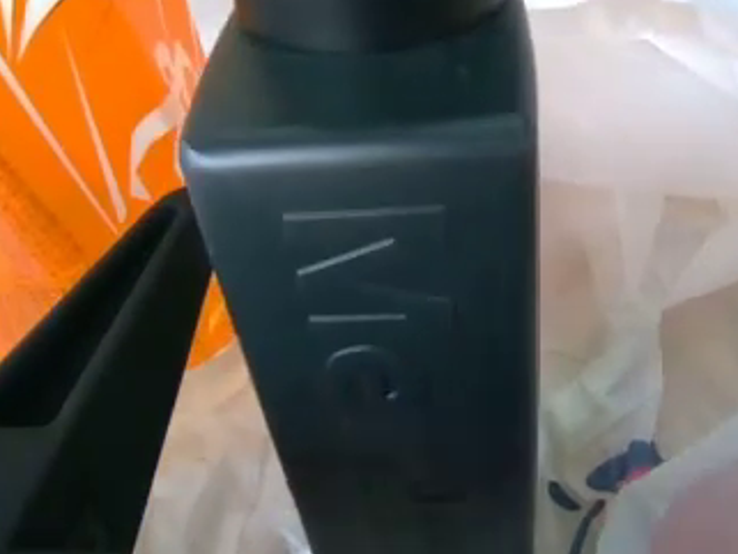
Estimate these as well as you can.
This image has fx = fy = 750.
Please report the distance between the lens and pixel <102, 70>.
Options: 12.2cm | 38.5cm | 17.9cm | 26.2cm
12.2cm
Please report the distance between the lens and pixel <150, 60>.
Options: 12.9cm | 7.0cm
12.9cm
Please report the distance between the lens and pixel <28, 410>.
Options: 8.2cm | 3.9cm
8.2cm
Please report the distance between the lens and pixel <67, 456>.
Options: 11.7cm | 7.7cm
7.7cm
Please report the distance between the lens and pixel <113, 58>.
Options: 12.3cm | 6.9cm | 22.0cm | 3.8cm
12.3cm
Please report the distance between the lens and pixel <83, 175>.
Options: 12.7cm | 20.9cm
12.7cm
